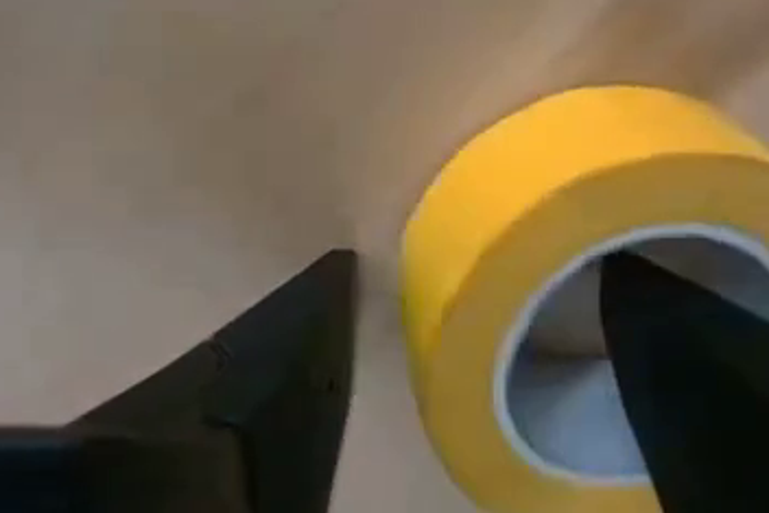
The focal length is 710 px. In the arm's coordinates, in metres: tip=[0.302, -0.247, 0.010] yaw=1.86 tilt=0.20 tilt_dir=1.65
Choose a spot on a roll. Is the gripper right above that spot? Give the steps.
Roll: pixel (617, 169)
Going straight down, the gripper lands at: (476, 290)
Error right in the image ~ 0.011 m
Error up in the image ~ 0.028 m
Image right, in the arm's axes = (cos(yaw), sin(yaw)) = (cos(1.86), sin(1.86)) = (-0.285, 0.958)
Image up, in the arm's axes = (-sin(yaw), cos(yaw)) = (-0.958, -0.285)
Move = error right * image right + error up * image up = 0.011 * (-0.285, 0.958) + 0.028 * (-0.958, -0.285) = (-0.030, 0.003) m
Goal = tip + move = (0.302, -0.247) + (-0.030, 0.003) = (0.272, -0.244) m
Distance to move = sqrt((-0.030)**2 + 0.003**2) = 0.030 m
Lined up (within 0.02 m)? 0.030 >= 0.02, so no
